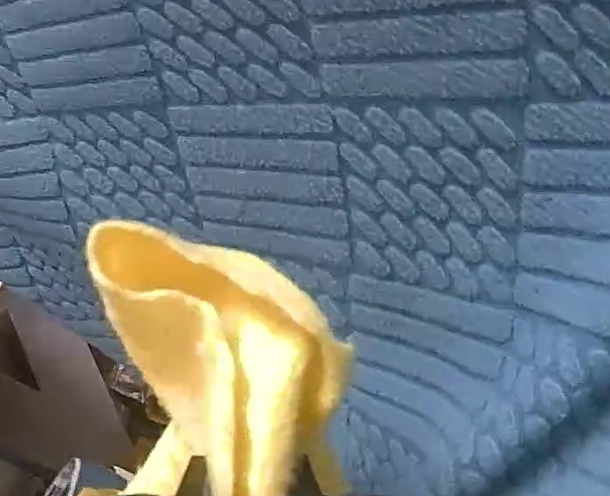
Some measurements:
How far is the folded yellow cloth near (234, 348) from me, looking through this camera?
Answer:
11.7 centimeters
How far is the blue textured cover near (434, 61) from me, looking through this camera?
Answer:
16.7 centimeters
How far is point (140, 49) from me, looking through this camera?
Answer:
20.1 centimeters
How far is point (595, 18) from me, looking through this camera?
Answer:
14.1 centimeters
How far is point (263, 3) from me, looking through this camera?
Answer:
17.4 centimeters
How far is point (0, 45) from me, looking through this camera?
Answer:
21.7 centimeters
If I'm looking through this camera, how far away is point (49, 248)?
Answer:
28.8 centimeters
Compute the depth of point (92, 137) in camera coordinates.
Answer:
23.5 centimeters
